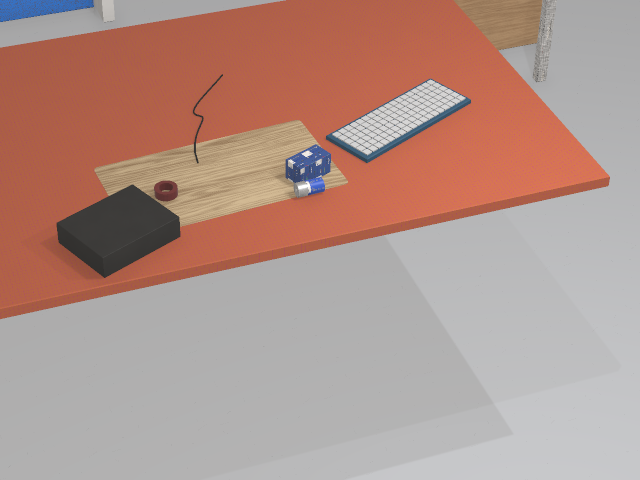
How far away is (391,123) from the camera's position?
3372 millimetres

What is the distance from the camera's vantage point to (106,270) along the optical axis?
2.93 m

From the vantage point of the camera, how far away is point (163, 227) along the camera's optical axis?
9.831 ft

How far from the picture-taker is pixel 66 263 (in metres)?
2.98

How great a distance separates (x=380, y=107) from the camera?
3.42 m

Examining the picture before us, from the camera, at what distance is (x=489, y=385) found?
4.06m

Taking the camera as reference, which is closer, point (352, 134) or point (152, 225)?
point (152, 225)

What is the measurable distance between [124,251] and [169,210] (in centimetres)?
14.7

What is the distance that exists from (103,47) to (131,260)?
86.2 centimetres

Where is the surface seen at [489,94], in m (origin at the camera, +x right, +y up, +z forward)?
(0.408, 0.350, 3.504)

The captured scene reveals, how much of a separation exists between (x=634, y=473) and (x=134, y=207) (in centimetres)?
158.8

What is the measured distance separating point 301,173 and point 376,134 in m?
0.25

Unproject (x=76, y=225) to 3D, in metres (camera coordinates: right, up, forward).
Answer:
(-0.499, 0.030, 2.988)

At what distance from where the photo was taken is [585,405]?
400.5cm

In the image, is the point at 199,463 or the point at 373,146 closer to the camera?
the point at 373,146

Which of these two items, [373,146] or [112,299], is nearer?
[373,146]

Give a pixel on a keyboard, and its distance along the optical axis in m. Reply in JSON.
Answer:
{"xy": [398, 120], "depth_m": 3.379}

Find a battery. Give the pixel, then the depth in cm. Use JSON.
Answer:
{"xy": [309, 187], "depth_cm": 315.0}

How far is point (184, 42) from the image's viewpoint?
366.7 cm
